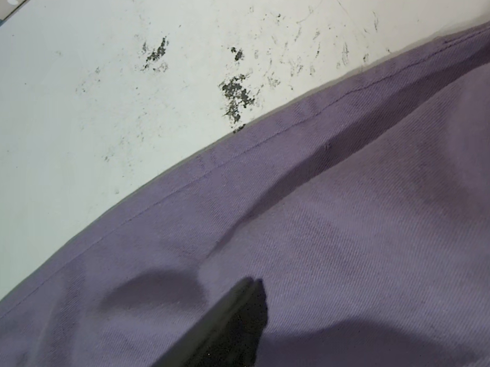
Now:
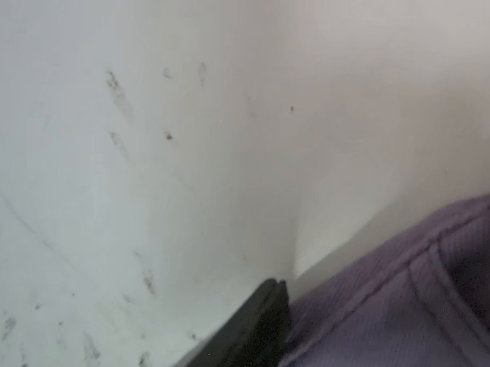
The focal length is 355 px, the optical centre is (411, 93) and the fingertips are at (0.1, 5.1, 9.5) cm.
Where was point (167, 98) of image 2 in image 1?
out of view
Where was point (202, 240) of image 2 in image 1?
[402, 11]
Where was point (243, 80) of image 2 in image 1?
out of view
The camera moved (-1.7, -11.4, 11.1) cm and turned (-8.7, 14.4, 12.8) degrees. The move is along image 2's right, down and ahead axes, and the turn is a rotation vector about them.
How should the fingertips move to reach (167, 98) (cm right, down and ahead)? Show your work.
Match in image 1: out of view, so can't triangulate
Depth by eye ≈ 10.1 cm
Right of the camera = (x - centre x) · depth / focal length = (167 - 411) · 10.1 / 355 = -6.9 cm
Down from the camera = (y - centre y) · depth / focal length = (98 - 93) · 10.1 / 355 = 0.1 cm
From the fingertips = (right, down, depth) - fingertips = (-6.9, 0.1, 10.1) - (0.1, 5.1, 9.5) = (-7.0, -5.0, 0.6) cm
Is that point where the fingertips would close? no
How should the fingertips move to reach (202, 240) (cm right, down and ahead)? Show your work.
Match in image 1: (402, 11)
Lens distortion: small, but non-square pixels can throw off triangulation
Depth by eye ≈ 10.1 cm
Right of the camera ≈ -6.0 cm
Down from the camera ≈ 3.9 cm
From the fingertips = (right, down, depth) - fingertips = (-6.0, 3.9, 10.1) - (0.1, 5.1, 9.5) = (-6.1, -1.2, 0.6) cm
Is that point where the fingertips would close? no
